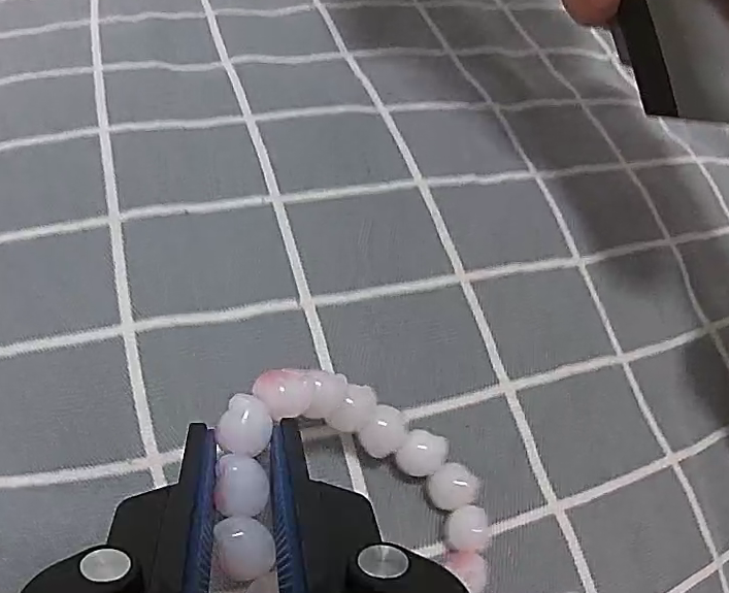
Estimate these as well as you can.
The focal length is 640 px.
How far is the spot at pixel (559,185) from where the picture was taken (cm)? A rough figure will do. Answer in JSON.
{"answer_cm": 23}
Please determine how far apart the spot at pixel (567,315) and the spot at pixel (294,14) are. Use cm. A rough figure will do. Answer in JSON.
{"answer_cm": 17}
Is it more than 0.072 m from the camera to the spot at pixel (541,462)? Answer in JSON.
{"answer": true}
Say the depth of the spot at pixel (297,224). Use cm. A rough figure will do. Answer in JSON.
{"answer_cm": 19}
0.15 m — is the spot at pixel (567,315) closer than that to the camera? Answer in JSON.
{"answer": false}
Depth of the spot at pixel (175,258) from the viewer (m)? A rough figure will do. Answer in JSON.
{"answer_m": 0.18}
